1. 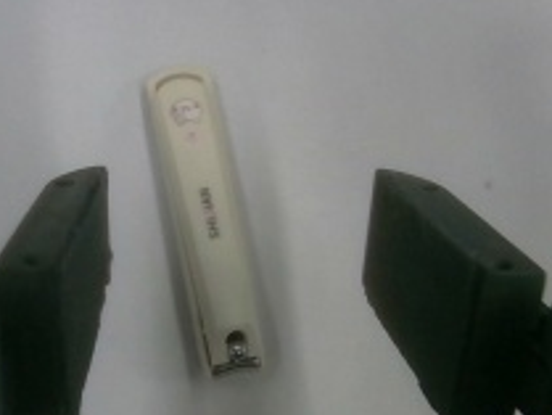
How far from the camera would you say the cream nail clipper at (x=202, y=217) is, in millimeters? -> 129
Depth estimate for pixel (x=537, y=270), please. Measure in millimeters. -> 75
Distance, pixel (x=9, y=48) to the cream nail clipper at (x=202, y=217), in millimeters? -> 64
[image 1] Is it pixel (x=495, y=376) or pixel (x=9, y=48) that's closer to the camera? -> pixel (x=495, y=376)
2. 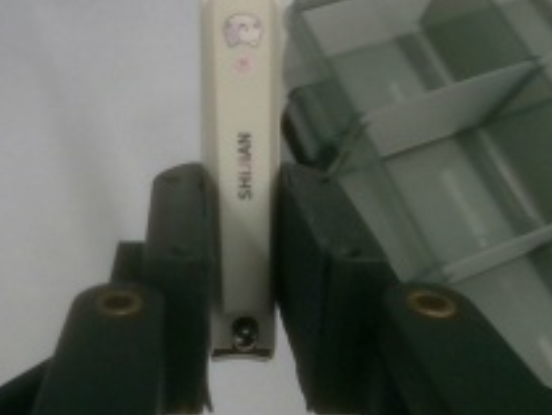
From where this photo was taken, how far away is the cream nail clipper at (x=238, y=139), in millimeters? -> 87
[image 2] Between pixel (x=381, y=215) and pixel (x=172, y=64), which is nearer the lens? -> pixel (x=381, y=215)
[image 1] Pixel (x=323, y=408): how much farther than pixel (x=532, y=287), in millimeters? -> 61
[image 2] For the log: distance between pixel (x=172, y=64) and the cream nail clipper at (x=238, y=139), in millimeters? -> 141
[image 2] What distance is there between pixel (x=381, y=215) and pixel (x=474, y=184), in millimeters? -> 59
